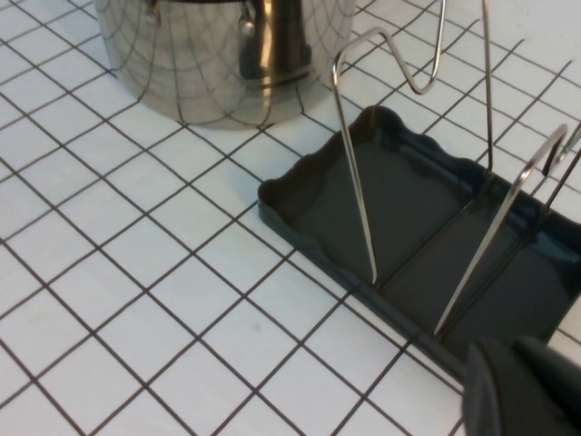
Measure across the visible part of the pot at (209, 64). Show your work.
Actual size ≈ 17.5 cm
Opposite edges: (111, 64), (330, 64)
Size in the image = 330 - 111 = 219 px
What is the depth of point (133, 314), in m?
0.345
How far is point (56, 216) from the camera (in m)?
0.385
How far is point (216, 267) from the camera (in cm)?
36.8
